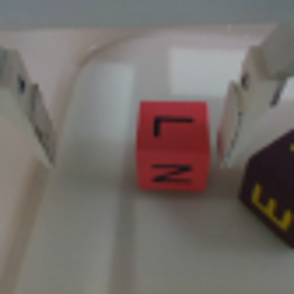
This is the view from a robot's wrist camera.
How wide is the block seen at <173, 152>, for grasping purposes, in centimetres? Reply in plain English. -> The block seen at <173, 152> is roughly 3.3 centimeters across.
